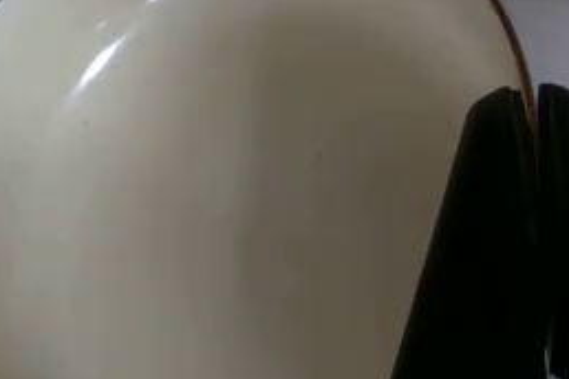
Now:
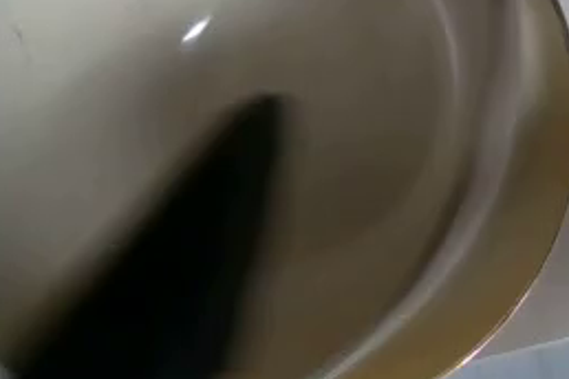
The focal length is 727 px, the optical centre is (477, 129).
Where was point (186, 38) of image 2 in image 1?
out of view
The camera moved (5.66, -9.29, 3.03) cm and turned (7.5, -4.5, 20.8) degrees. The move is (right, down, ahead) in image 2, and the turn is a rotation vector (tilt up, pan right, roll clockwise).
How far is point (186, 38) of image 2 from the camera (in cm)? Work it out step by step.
In image 1: out of view, so can't triangulate
Estimated depth ≈ 18.0 cm
